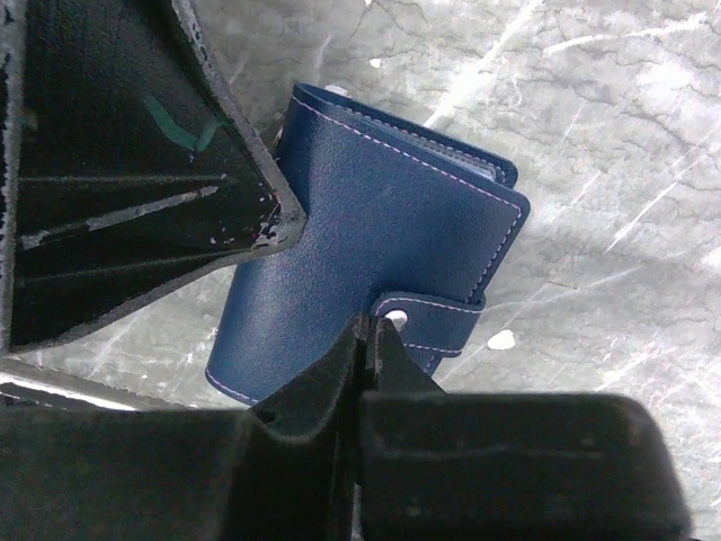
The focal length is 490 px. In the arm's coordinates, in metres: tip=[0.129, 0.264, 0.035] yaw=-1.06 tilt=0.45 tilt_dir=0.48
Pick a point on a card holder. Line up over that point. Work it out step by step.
Card holder: pixel (417, 211)
Going straight down, the gripper lands at: (375, 286)
Gap right in the picture ~ 0.013 m
Gap up in the picture ~ 0.034 m
Picture right, in the arm's axes = (cos(yaw), sin(yaw)) = (cos(-1.06), sin(-1.06)) = (0.489, -0.872)
Picture up, in the arm's axes = (-sin(yaw), cos(yaw)) = (0.872, 0.489)
Move = gap right * picture right + gap up * picture up = 0.013 * (0.489, -0.872) + 0.034 * (0.872, 0.489) = (0.036, 0.005) m
Goal = tip + move = (0.129, 0.264) + (0.036, 0.005) = (0.165, 0.269) m
Length of the move = sqrt(0.036**2 + 0.005**2) = 0.036 m
Lined up before the move (within 0.02 m)? 0.036 >= 0.02, so no
